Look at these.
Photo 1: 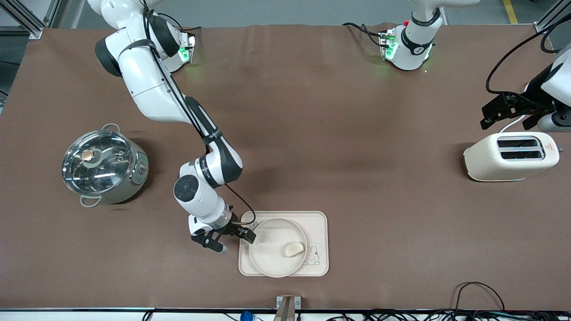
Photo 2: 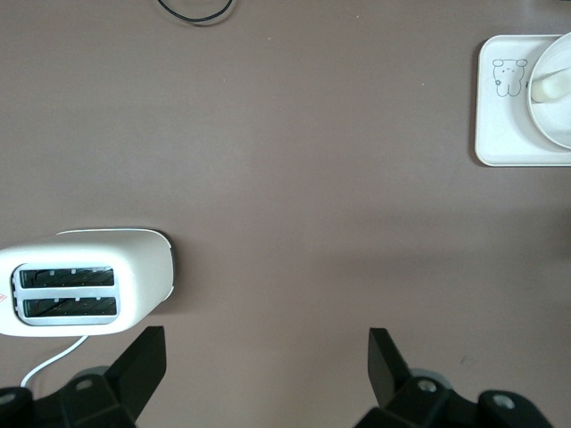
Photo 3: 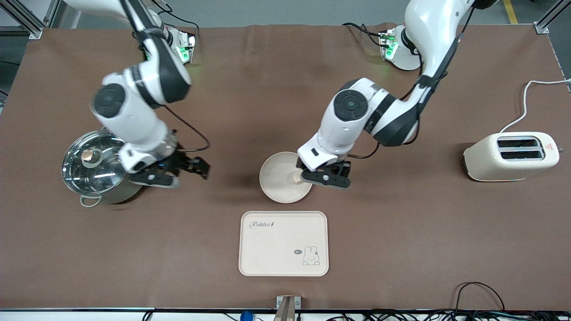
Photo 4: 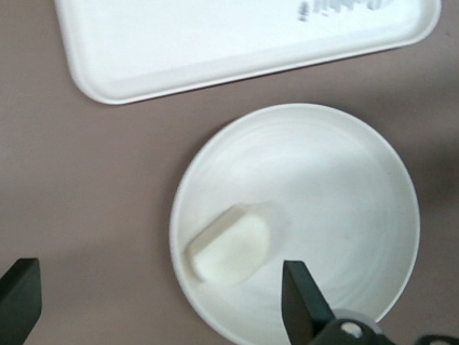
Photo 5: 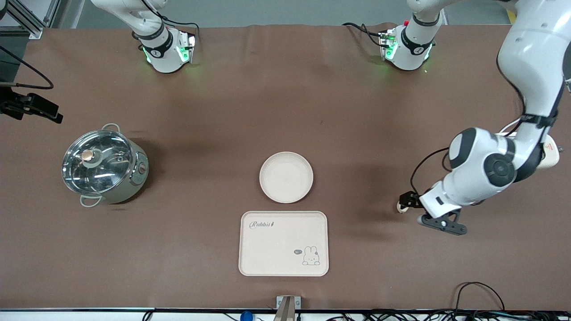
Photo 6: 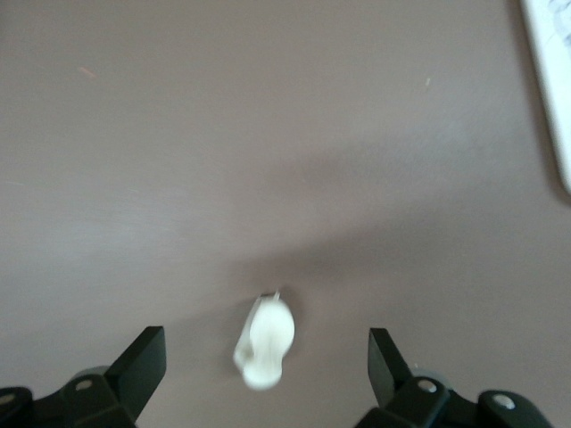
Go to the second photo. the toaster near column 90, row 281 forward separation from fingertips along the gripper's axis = 0.34 m.
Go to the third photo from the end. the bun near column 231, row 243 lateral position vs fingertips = 0.04 m right.
